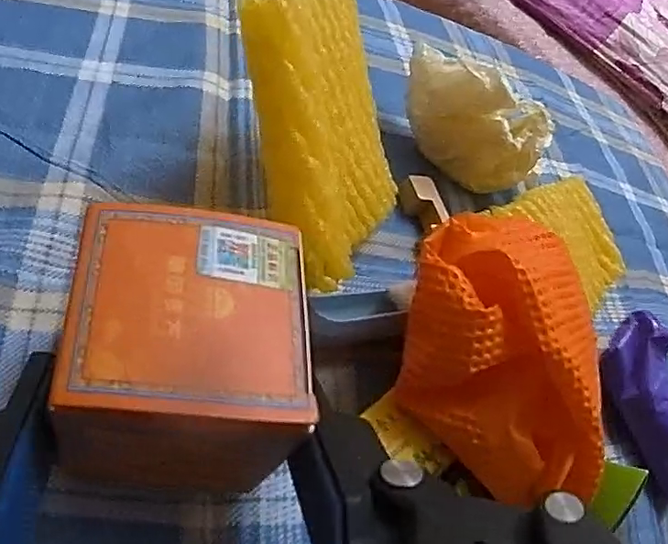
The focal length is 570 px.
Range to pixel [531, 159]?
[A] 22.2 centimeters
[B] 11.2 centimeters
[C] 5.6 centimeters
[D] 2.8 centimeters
[A]

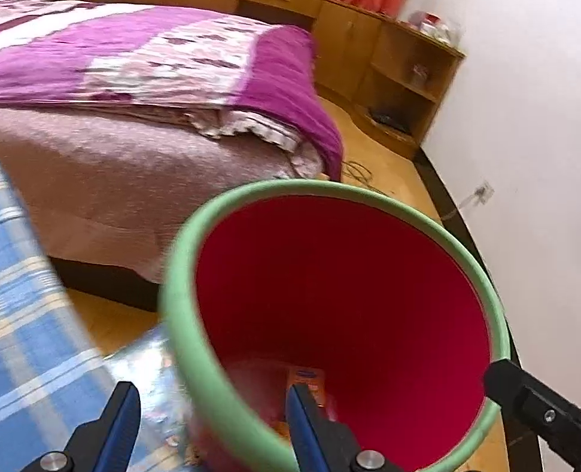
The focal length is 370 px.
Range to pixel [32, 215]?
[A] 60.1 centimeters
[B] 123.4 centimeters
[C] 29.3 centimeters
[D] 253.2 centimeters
[A]

